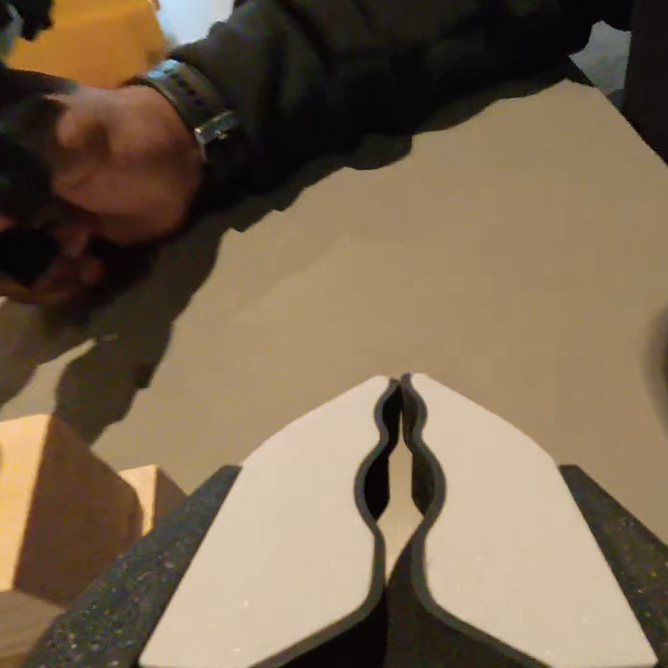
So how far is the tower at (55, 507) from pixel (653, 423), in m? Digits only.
0.192
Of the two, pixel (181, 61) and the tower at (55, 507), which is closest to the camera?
tower at (55, 507)
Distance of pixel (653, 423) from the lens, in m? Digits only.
0.186
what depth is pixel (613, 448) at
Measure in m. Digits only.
0.182
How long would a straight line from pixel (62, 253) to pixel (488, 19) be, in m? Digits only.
0.261
